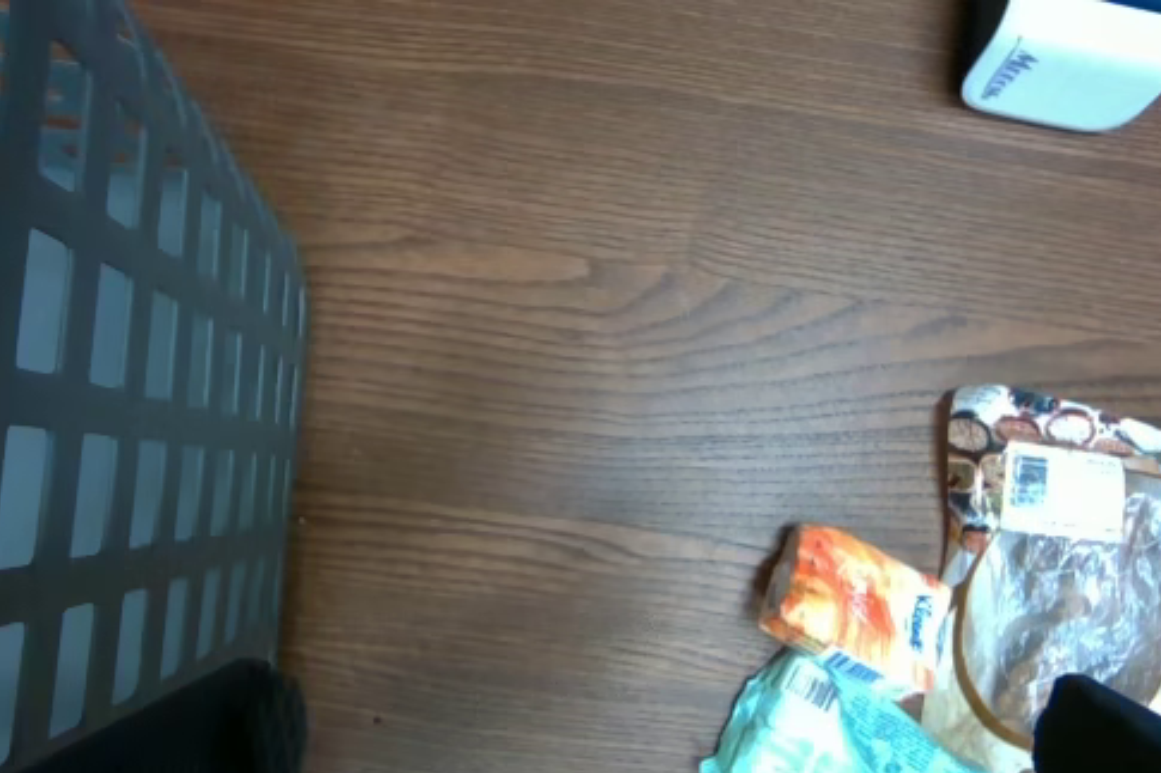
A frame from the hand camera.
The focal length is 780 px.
Width of the white printed label @ (1068, 491) please. I need it in cm. -> 4.9
